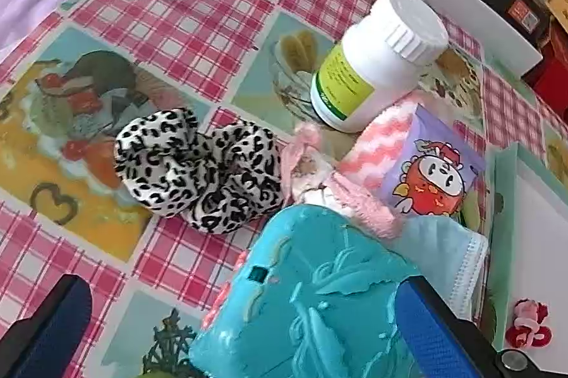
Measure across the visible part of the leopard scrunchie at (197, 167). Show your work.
Real span ≈ 9.2 cm
Edge pixels: (112, 151), (282, 190)
Span in pixels = √((282 - 112)² + (190 - 151)²) = 174 px
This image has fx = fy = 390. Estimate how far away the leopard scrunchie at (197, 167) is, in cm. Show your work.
Distance from the camera = focal length · real span / span in pixels = 390 · 9.2 / 174 = 20.6 cm
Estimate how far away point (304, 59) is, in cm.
29.4
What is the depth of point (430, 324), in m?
0.085
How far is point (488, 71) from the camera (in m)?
0.387
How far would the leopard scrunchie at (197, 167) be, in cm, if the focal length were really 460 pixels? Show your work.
Distance from the camera = focal length · real span / span in pixels = 460 · 9.2 / 174 = 24.3 cm
